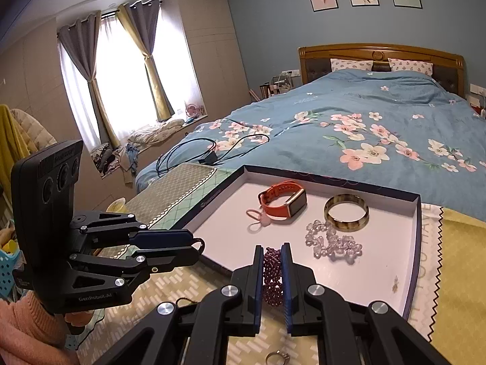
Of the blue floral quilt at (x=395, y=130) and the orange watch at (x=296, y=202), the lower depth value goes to the orange watch.
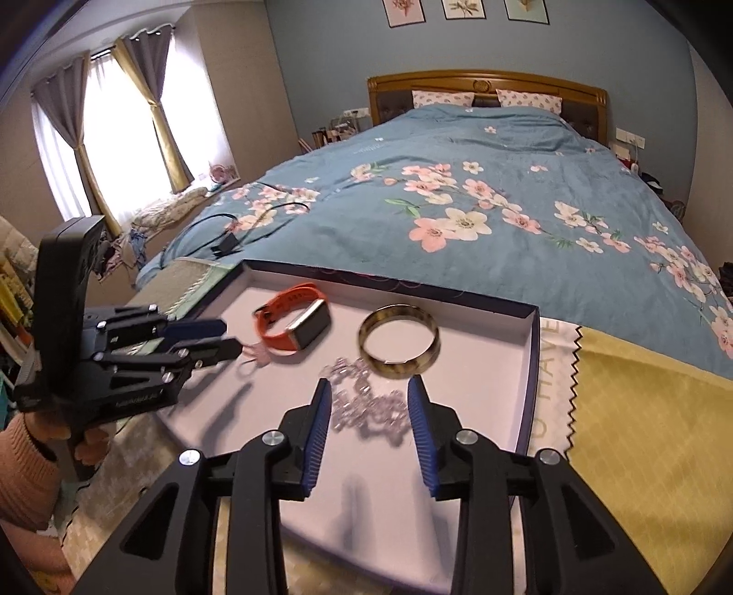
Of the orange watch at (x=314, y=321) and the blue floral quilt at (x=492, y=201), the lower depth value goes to the orange watch.
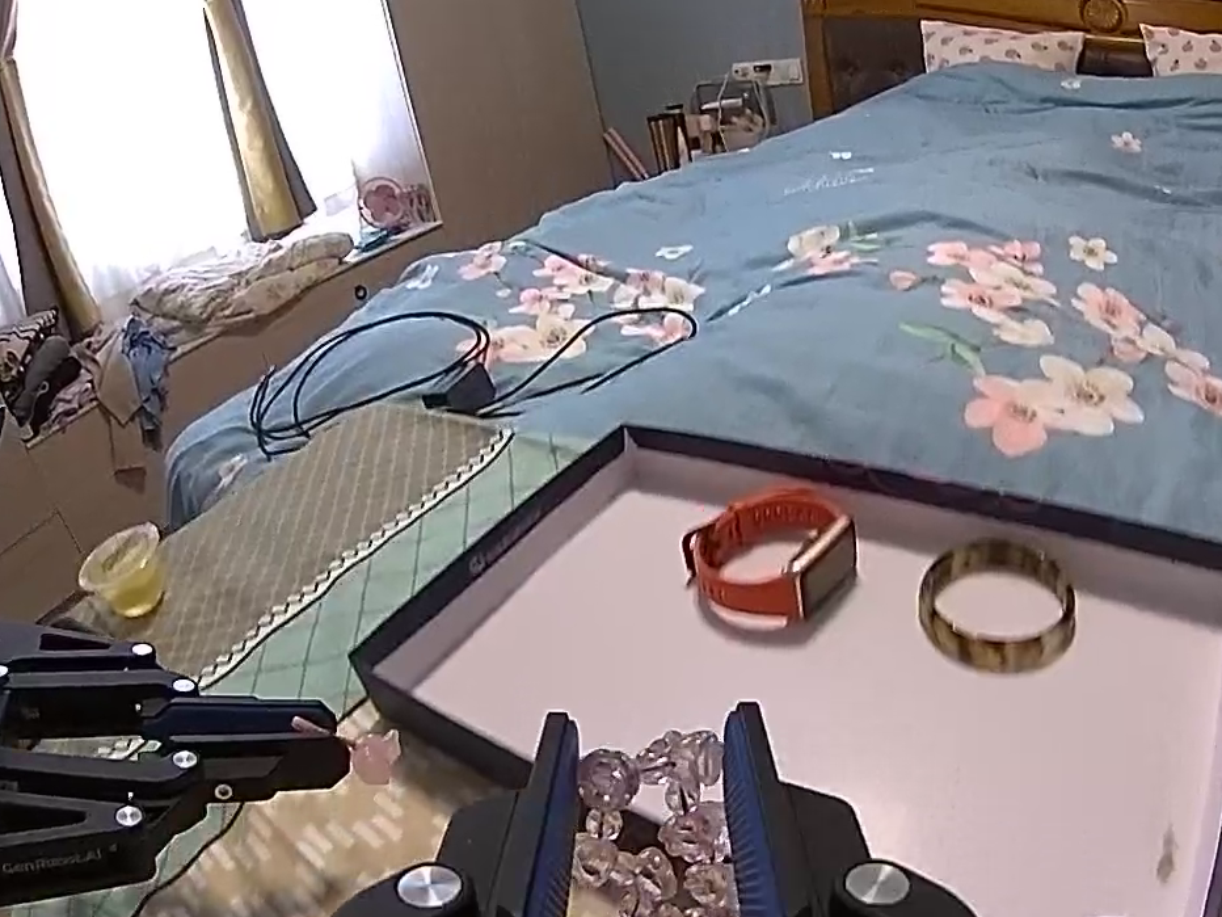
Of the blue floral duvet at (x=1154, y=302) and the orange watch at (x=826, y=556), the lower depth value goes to the orange watch.
